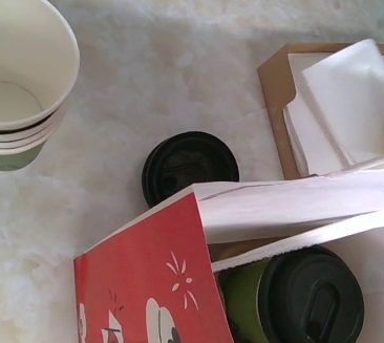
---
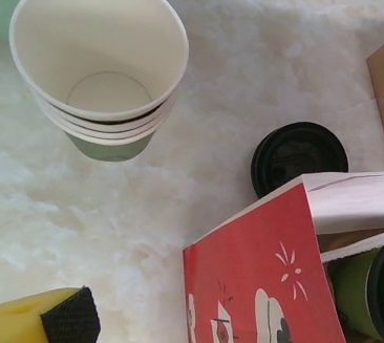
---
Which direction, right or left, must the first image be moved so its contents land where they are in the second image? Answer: right
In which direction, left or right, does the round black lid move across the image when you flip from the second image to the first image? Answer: left
